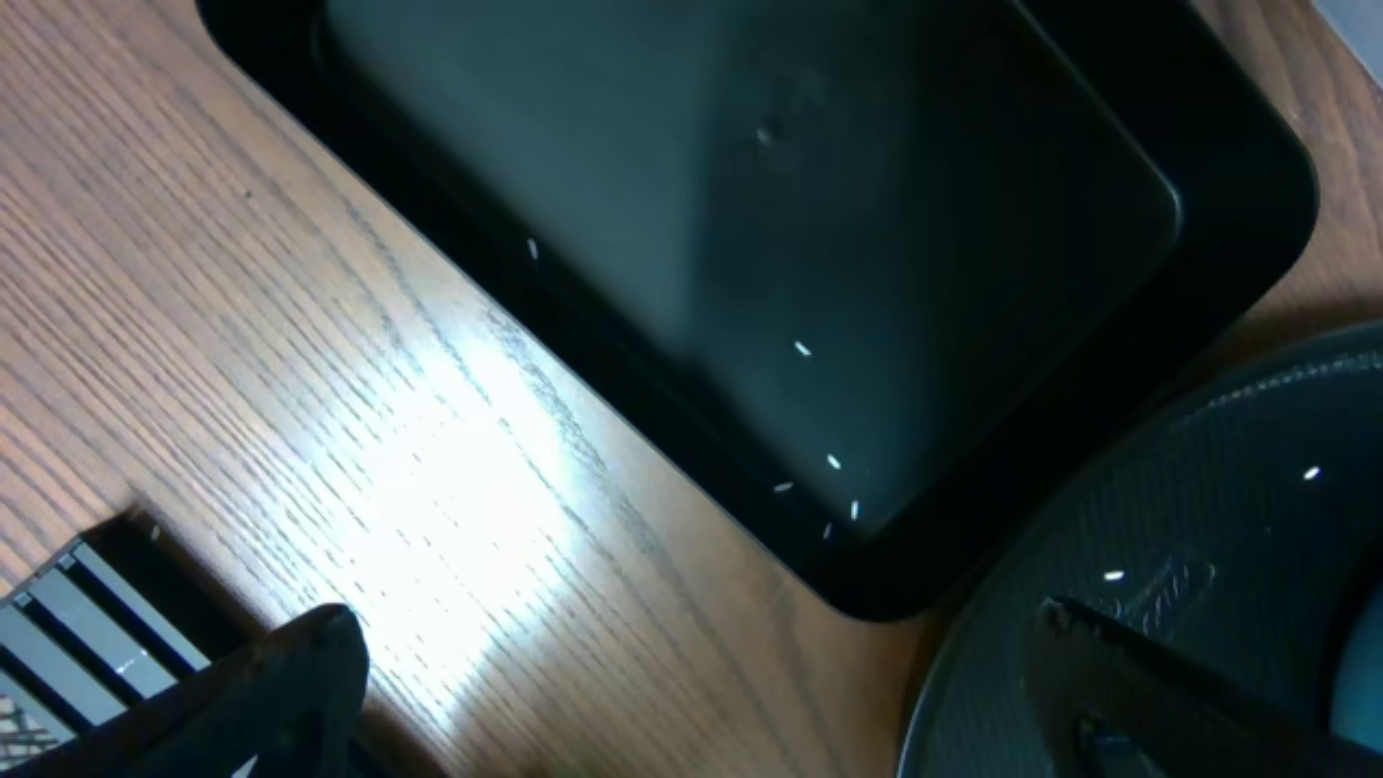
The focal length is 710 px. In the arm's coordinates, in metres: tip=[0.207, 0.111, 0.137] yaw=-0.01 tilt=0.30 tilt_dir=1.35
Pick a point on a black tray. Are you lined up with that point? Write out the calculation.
Black tray: pixel (876, 227)
Where the gripper would land: (667, 421)
Error right in the picture ≈ 0.068 m
Error up in the picture ≈ 0.064 m
Picture right, in the arm's axes = (cos(yaw), sin(yaw)) = (cos(-0.01), sin(-0.01)) = (1.000, -0.010)
Picture up, in the arm's axes = (-sin(yaw), cos(yaw)) = (0.010, 1.000)
Move = error right · picture right + error up · picture up = 0.068 · (1.000, -0.010) + 0.064 · (0.010, 1.000) = (0.069, 0.063) m
Target = tip + move = (0.207, 0.111) + (0.069, 0.063) = (0.276, 0.174) m
Distance to move = √(0.069² + 0.063²) = 0.093 m
Lined up (within 0.02 m)? 0.093 ≥ 0.02, so no
